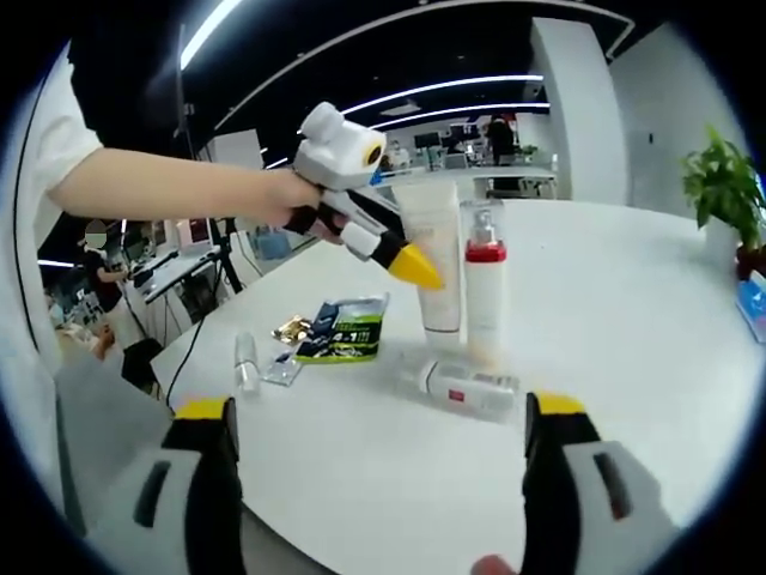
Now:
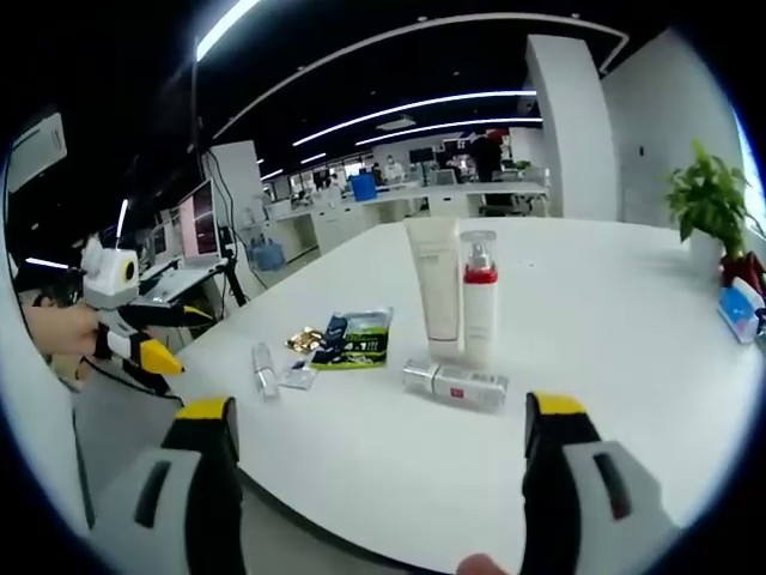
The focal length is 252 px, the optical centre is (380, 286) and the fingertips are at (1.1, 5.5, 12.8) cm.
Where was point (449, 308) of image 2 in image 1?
[448, 292]
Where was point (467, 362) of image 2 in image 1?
[470, 358]
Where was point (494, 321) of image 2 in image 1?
[502, 309]
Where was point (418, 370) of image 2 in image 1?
[412, 366]
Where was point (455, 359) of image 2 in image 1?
[456, 355]
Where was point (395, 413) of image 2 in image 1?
[383, 417]
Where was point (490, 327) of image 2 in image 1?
[496, 316]
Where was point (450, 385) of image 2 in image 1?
[449, 386]
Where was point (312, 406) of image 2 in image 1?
[296, 405]
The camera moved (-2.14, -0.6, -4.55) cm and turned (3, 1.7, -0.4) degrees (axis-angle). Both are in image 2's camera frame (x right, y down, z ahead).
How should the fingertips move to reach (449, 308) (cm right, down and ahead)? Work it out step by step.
Same point in image 1: (448, 292)
Lens distortion: small
With the camera's turn undone = (448, 292) rotated by (-3, -1.7, 0.4) degrees = (440, 306)
Shift in x = 440 - 449 = -9 px, too small to triangulate
Depth ≈ 28.8 cm
Right of the camera ≈ 8.1 cm
Down from the camera ≈ 2.6 cm
From the fingertips = (right, down, depth) - fingertips = (8.1, 2.6, 28.8) - (1.1, 5.5, 12.8) = (7.0, -2.9, 16.0) cm
If I closed now, would that point be between the fingertips? no
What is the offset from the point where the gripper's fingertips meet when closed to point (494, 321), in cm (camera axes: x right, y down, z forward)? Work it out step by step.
Same point in image 1: (502, 309)
Lens distortion: small
With the camera's turn undone = (502, 309) rotated by (-3, -1.7, 0.4) degrees = (493, 323)
Shift in y = 323 - 321 = 2 px, too small to triangulate
Depth ≈ 26.3 cm
Right of the camera ≈ 13.0 cm
Down from the camera ≈ 4.0 cm
From the fingertips = (right, down, depth) - fingertips = (13.0, 4.0, 26.3) - (1.1, 5.5, 12.8) = (11.9, -1.5, 13.5) cm
If I closed now, would that point be between the fingertips? no
